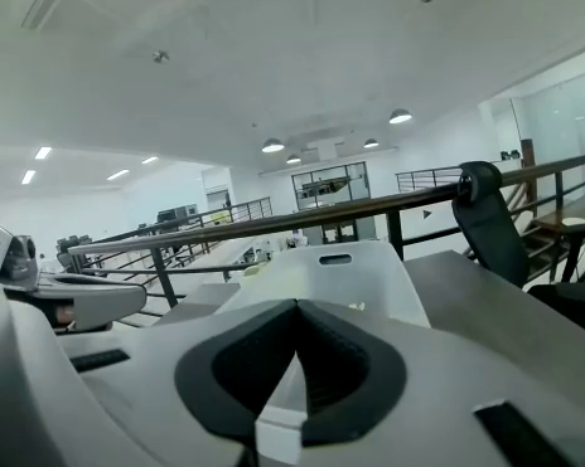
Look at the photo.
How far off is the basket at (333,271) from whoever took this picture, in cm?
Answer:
45.0 cm
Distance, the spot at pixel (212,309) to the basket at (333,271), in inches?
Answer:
19.8 in
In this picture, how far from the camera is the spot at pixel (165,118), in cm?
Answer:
241.7 cm
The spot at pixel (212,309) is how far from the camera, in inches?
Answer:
27.0 in
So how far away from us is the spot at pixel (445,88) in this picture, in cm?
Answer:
255.3 cm
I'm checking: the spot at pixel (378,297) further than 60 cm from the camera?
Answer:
No
